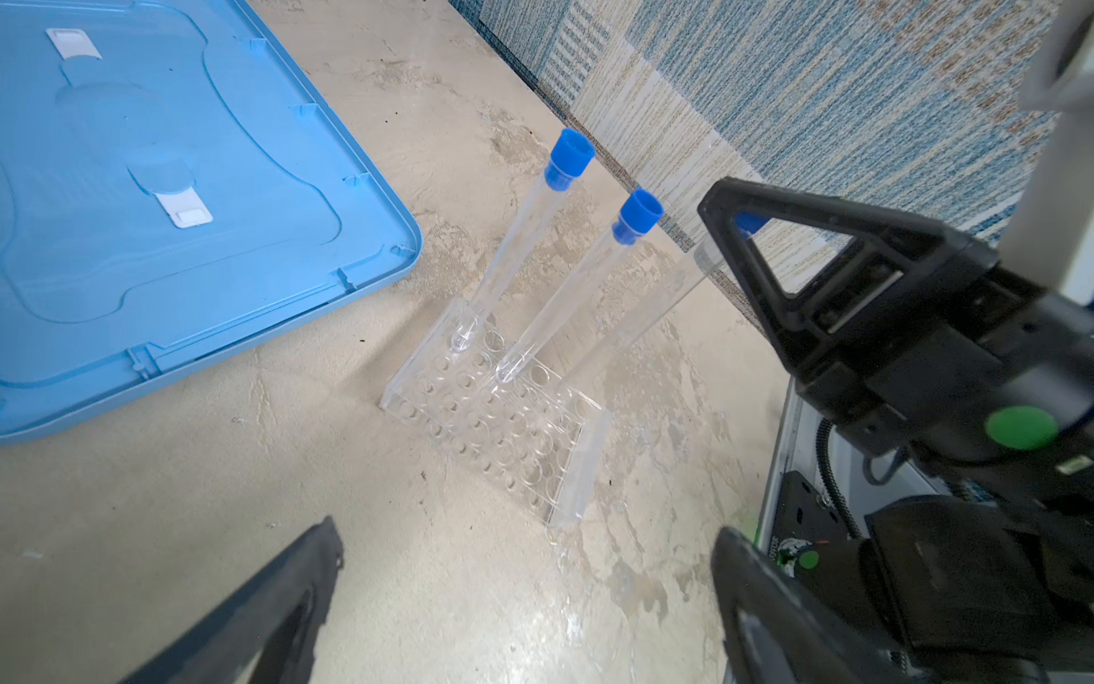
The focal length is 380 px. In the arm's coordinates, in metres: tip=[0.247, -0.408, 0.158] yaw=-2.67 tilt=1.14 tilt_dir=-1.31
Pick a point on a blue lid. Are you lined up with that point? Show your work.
Blue lid: pixel (178, 178)
Spot straight below the gripper: (407, 592)
Gap right in the image: about -0.180 m
Gap up in the image: about 0.200 m
Image right, in the arm's axes = (cos(yaw), sin(yaw)) = (cos(-2.67), sin(-2.67)) = (-0.891, -0.454)
Image up, in the arm's axes = (-sin(yaw), cos(yaw)) = (0.454, -0.891)
Move = gap right * image right + gap up * image up = -0.180 * (-0.891, -0.454) + 0.200 * (0.454, -0.891) = (0.251, -0.096) m
Goal = tip + move = (0.247, -0.408) + (0.251, -0.096) = (0.498, -0.504) m
Length of the move = sqrt(0.251^2 + (-0.096)^2) = 0.269 m
Lined up (within 0.02 m)? 0.269 >= 0.02, so no
